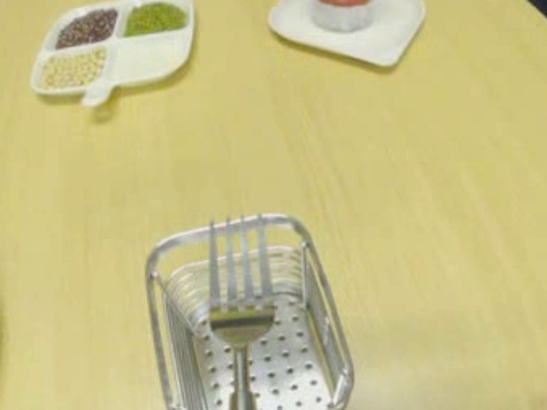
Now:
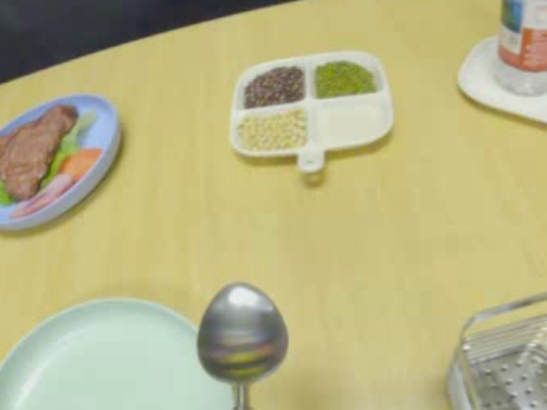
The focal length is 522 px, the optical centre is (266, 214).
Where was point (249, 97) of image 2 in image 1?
[61, 39]
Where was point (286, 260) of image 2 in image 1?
[61, 195]
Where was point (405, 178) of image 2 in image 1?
[190, 113]
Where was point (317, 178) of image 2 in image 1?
[105, 114]
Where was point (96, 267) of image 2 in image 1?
out of view
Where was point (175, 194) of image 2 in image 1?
out of view
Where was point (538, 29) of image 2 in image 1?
out of view
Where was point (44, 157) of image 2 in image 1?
out of view
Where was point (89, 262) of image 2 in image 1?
out of view
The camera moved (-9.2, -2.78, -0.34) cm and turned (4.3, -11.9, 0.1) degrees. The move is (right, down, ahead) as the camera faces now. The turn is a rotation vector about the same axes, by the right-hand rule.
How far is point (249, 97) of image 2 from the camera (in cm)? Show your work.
Match in image 1: (61, 39)
Lens distortion: too large to triangulate
Estimated depth ≈ 53.1 cm
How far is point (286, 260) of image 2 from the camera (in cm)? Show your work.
Match in image 1: (61, 195)
Lens distortion: too large to triangulate
Estimated depth ≈ 40.1 cm
